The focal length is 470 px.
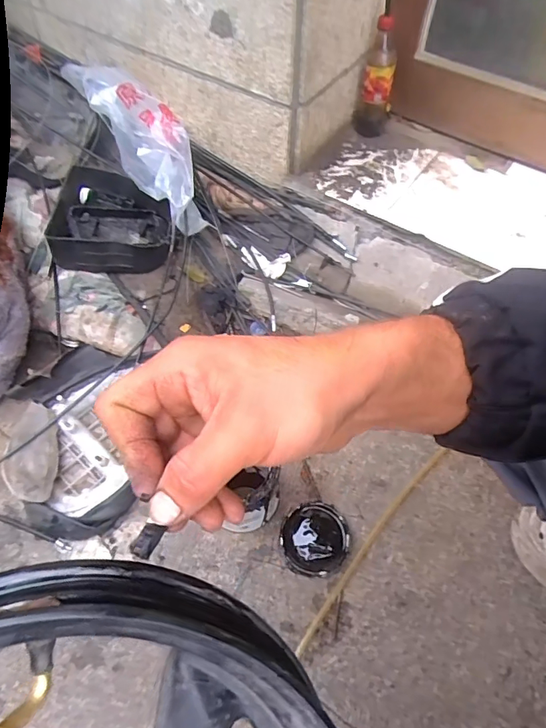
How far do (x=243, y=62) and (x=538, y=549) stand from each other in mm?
893

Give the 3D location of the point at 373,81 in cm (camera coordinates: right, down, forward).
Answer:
(20.1, -56.4, 93.3)

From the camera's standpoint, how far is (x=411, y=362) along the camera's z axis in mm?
228

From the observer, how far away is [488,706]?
1.831 feet

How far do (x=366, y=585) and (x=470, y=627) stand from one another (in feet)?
0.45

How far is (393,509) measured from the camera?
2.242 ft

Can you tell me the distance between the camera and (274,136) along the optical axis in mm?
898

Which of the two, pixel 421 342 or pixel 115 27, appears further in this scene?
pixel 115 27

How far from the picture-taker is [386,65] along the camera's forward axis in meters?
0.93

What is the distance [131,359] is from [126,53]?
66.8 centimetres

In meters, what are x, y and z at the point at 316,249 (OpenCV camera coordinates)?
(0.082, -0.217, 0.886)

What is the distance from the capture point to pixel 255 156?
963 millimetres

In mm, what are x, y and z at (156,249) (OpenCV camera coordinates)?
(-211, -207, 849)

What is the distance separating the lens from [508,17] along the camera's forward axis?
887 millimetres

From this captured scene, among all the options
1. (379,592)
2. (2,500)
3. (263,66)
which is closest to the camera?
(379,592)

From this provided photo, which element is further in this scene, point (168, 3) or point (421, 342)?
point (168, 3)

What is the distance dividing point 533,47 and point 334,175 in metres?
0.41

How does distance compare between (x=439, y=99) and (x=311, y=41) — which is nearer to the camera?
(x=311, y=41)

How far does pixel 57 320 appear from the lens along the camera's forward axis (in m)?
0.81

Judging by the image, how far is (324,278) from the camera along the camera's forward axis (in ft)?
2.87

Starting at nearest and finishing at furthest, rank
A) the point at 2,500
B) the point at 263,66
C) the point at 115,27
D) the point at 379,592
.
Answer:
the point at 379,592, the point at 2,500, the point at 263,66, the point at 115,27

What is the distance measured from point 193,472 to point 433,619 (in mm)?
553

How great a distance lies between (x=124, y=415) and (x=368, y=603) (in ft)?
1.74
